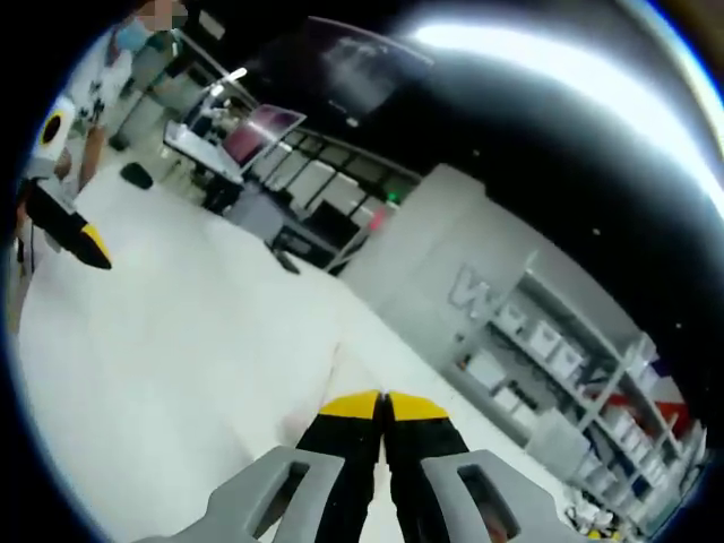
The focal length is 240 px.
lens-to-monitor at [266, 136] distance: 0.5m.
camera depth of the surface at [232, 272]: 0.4m.
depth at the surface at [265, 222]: 2.2m.
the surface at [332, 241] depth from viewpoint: 3.0m.
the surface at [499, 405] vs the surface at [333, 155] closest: The surface at [499, 405].
